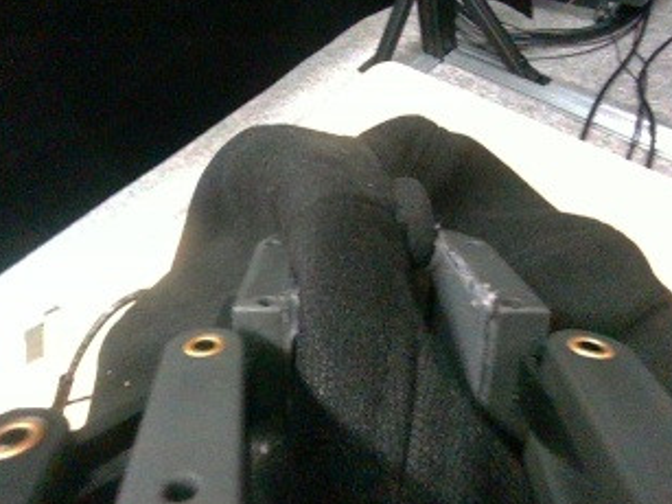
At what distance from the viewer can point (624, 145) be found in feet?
3.949

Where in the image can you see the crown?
[351, 239]

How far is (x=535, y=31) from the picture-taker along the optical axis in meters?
1.482

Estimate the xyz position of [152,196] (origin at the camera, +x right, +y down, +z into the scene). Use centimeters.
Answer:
(-51.3, -15.6, 130.8)

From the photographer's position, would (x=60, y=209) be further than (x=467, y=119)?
Yes

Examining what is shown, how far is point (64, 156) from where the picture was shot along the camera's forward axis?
1.133 metres

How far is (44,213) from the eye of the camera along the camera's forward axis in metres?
1.196

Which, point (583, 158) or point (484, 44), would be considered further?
point (484, 44)

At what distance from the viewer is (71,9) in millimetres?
945

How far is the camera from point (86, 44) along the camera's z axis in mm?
1005

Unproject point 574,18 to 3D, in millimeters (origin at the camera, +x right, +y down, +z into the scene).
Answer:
(746, -731, 1501)

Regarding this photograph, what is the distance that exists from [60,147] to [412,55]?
1106 mm

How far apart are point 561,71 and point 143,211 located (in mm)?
1257

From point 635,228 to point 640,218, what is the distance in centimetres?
1.2

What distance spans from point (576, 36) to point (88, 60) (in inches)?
53.69

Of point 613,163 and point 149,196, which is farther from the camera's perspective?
point 149,196

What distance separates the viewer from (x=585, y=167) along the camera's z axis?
43.8 cm

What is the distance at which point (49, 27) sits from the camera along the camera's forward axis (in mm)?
940
